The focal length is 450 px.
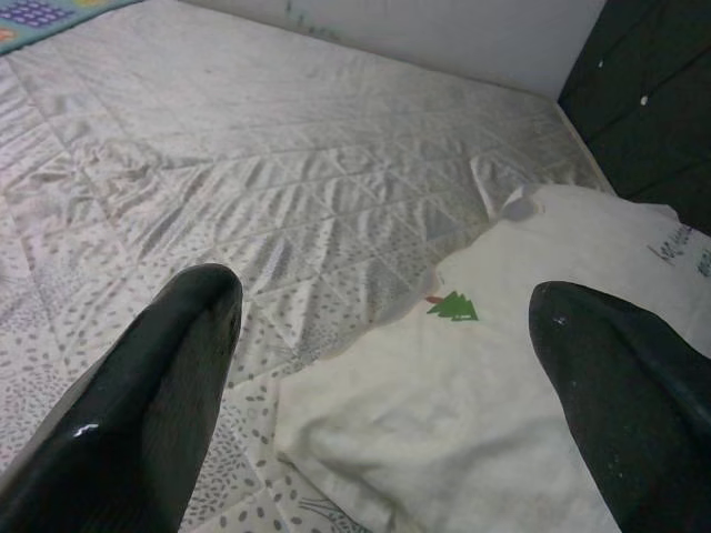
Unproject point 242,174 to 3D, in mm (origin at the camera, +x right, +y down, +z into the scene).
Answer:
(-188, -147, 714)

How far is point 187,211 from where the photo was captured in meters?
0.62

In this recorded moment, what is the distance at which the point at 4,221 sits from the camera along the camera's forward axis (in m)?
0.54

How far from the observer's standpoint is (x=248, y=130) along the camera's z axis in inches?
32.41

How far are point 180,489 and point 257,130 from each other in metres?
0.83

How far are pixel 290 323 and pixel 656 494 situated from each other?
0.47m

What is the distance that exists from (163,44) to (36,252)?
2.350ft

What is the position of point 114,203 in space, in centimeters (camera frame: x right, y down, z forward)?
(-33.0, -8.6, 60.1)

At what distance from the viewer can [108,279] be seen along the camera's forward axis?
1.651 feet

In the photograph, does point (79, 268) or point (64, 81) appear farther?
point (64, 81)

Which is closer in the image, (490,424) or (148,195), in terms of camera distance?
(490,424)

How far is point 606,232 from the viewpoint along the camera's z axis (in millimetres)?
498

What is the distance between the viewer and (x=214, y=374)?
0.09m

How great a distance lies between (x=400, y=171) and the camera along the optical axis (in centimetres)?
83.8

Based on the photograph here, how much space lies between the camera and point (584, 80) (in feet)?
3.90

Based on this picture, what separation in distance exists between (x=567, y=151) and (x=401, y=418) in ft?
3.14

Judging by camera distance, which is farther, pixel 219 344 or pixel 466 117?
pixel 466 117
